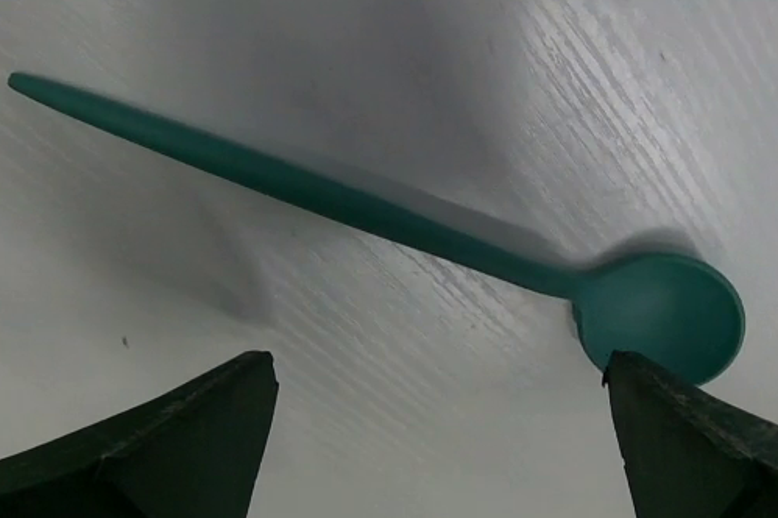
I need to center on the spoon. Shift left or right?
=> For alignment with the spoon, the direction of travel is right.
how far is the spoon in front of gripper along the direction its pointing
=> Along where the gripper points, the separation between its tips and the spoon is 2.2cm.
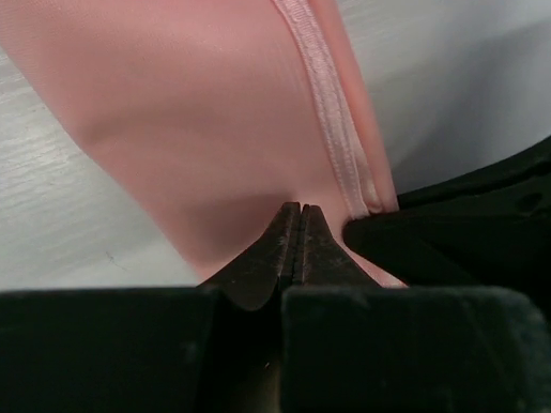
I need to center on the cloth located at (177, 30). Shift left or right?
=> For alignment with the cloth, the direction of travel is left.
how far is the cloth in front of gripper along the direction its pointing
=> Along where the gripper points, the separation between its tips and the cloth is 2.7cm.
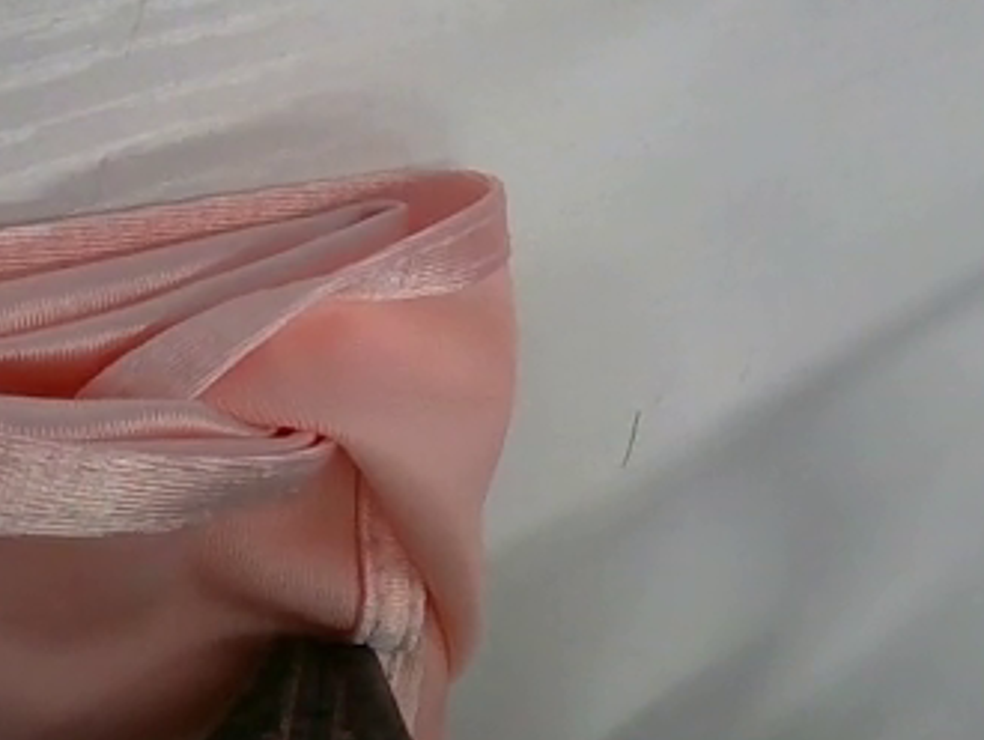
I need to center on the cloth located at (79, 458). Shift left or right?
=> For alignment with the cloth, the direction of travel is left.
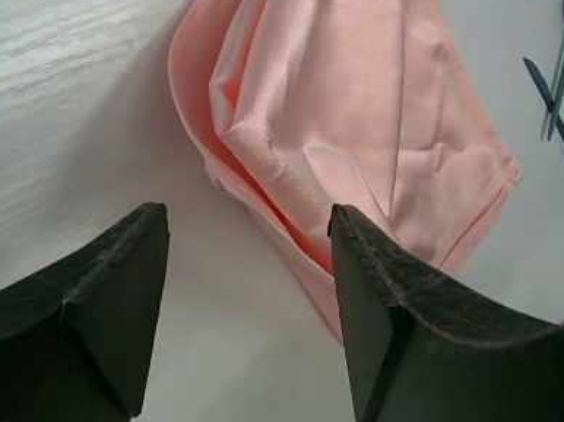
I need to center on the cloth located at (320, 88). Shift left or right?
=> For alignment with the cloth, the direction of travel is right.
